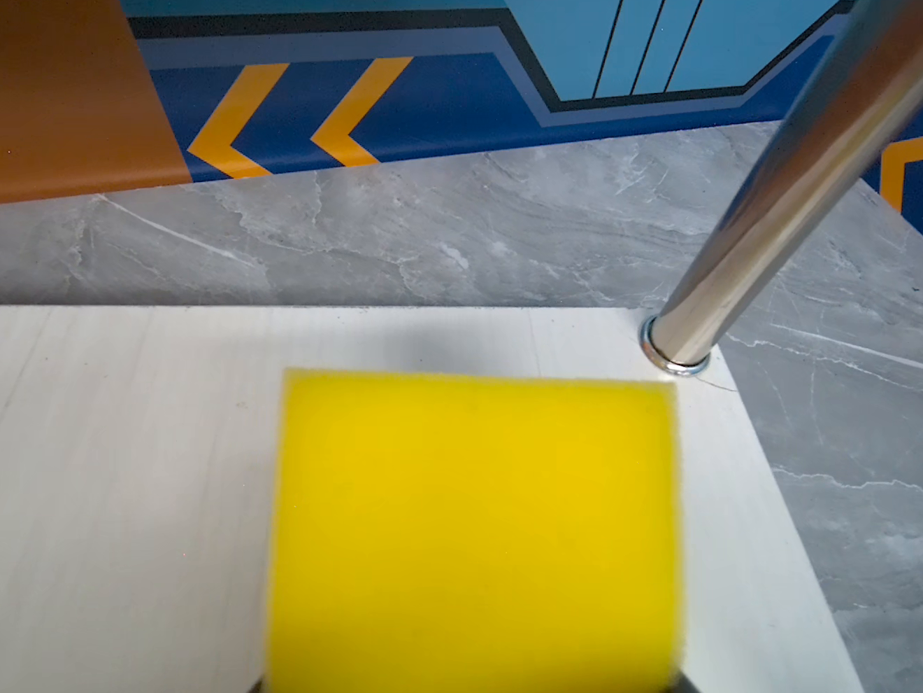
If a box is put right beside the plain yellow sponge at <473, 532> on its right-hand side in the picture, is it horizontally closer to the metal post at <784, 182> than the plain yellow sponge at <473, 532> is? yes
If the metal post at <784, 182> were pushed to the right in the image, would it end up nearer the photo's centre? no
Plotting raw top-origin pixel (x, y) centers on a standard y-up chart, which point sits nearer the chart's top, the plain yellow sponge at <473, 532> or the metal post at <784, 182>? the plain yellow sponge
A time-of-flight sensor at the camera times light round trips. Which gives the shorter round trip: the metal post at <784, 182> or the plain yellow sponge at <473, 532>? the plain yellow sponge
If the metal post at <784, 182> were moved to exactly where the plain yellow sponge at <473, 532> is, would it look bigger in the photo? yes
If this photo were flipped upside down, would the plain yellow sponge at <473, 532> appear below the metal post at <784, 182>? no
